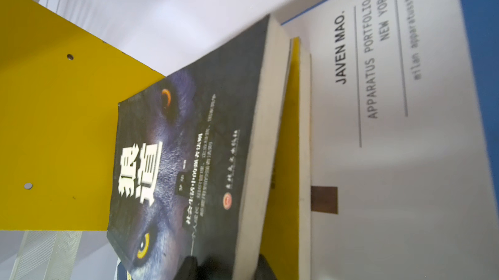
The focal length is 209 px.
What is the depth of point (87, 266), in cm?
61.3
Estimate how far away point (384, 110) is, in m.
0.10
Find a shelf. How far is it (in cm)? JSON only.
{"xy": [8, 128], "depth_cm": 18.4}
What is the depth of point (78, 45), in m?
0.23
